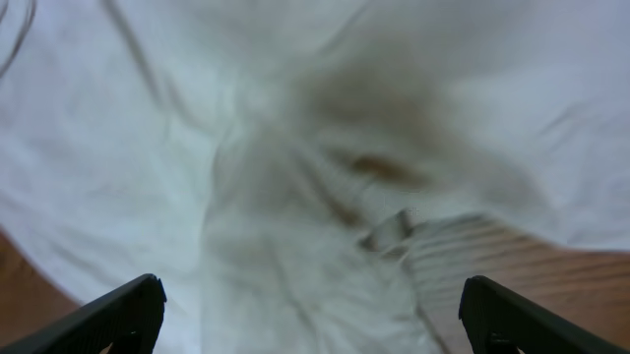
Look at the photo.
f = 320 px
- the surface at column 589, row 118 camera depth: 7 inches
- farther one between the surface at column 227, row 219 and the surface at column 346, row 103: The surface at column 227, row 219
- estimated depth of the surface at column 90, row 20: 8 inches
